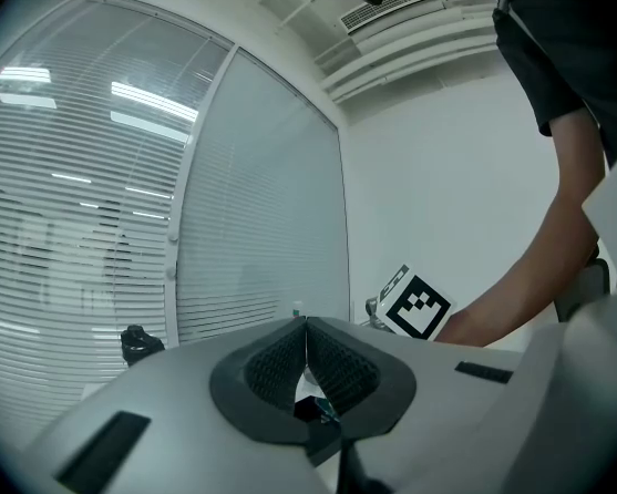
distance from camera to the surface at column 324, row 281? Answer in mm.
Approx. 1029 mm.
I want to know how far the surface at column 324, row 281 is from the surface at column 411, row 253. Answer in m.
Approx. 0.712 m.
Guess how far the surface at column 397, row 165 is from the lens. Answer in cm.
Approx. 127.0 cm.
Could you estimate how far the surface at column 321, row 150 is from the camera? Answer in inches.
Approx. 45.9 in.
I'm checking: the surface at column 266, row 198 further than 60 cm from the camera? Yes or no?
Yes.
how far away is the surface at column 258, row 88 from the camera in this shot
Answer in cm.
Approx. 73.1 cm.
